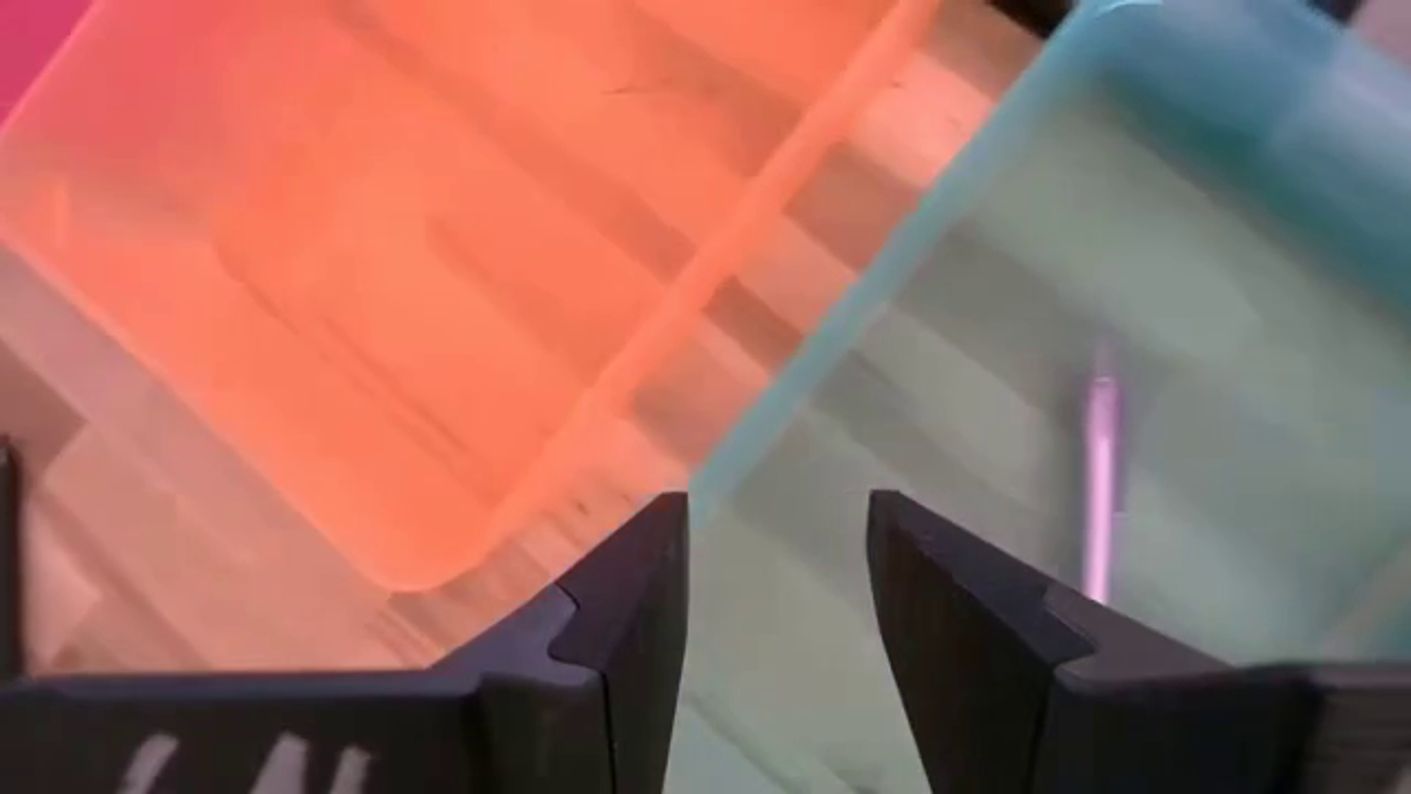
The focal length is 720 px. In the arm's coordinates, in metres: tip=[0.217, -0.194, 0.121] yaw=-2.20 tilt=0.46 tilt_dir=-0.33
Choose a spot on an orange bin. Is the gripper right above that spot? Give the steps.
Orange bin: pixel (400, 210)
Where the gripper would land: (811, 487)
Offset right in the image ≈ -0.148 m
Offset up in the image ≈ 0.099 m
Image right, in the arm's axes = (cos(yaw), sin(yaw)) = (cos(-2.20), sin(-2.20)) = (-0.589, -0.808)
Image up, in the arm's axes = (-sin(yaw), cos(yaw)) = (0.808, -0.589)
Move = offset right * image right + offset up * image up = -0.148 * (-0.589, -0.808) + 0.099 * (0.808, -0.589) = (0.167, 0.061) m
Target = tip + move = (0.217, -0.194) + (0.167, 0.061) = (0.384, -0.133) m
Length of the move = sqrt(0.167^2 + 0.061^2) = 0.178 m
Lined up (within 0.02 m)? 0.178 >= 0.02, so no
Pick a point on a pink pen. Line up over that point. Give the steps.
Pink pen: pixel (1105, 393)
Where the gripper would land: (811, 487)
Offset right in the image ≈ 0.093 m
Offset up in the image ≈ 0.030 m
Image right, in the arm's axes = (cos(yaw), sin(yaw)) = (cos(-2.20), sin(-2.20)) = (-0.589, -0.808)
Image up, in the arm's axes = (-sin(yaw), cos(yaw)) = (0.808, -0.589)
Move = offset right * image right + offset up * image up = 0.093 * (-0.589, -0.808) + 0.030 * (0.808, -0.589) = (-0.031, -0.093) m
Target = tip + move = (0.217, -0.194) + (-0.031, -0.093) = (0.186, -0.287) m
Length of the move = sqrt((-0.031)^2 + (-0.093)^2) = 0.098 m
Already lined up (within 0.02 m)? 0.098 >= 0.02, so no
